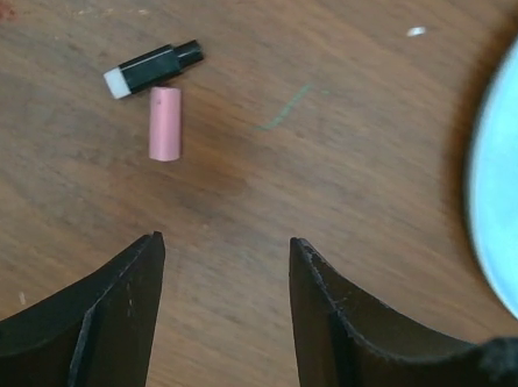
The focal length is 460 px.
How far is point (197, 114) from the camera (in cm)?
19.5
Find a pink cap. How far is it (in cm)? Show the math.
Location: (165, 99)
Opposite edges: (164, 161), (166, 87)
Apparent span = sqrt((166 - 164)^2 + (161 - 87)^2) = 74 px
True span ≈ 3.0 cm
Distance = focal length * true span / apparent span = 460 * 3.0 / 74 = 18.6 cm
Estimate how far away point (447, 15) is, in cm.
19.5
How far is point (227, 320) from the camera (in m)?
0.22
